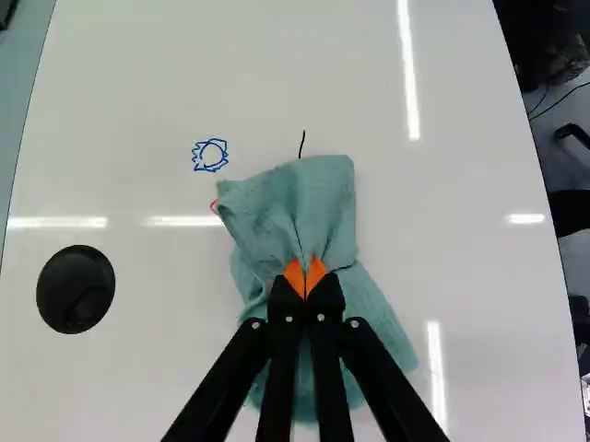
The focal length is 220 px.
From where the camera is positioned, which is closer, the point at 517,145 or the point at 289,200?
the point at 289,200

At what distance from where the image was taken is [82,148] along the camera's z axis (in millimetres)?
245

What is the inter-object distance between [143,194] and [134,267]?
0.077m

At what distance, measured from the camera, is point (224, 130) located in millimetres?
246

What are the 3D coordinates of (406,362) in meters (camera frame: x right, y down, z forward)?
(0.087, 0.113, 0.186)

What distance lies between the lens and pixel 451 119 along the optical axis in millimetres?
246

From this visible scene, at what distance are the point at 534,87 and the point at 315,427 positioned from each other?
5.744 ft

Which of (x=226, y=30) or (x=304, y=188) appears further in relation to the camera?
(x=226, y=30)

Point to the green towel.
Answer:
[319,197]

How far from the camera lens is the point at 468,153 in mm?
239

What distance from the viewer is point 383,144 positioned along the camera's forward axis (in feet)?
0.794

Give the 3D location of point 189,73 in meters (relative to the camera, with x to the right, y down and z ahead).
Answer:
(-0.136, -0.186, 0.258)

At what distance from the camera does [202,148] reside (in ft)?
0.798

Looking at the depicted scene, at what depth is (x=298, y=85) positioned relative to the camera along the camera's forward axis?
0.254 m

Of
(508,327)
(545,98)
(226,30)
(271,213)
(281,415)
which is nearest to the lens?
(281,415)

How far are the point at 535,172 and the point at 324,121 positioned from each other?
0.783 ft

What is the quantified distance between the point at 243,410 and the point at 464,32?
48.6cm

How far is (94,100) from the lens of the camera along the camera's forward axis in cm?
25.5
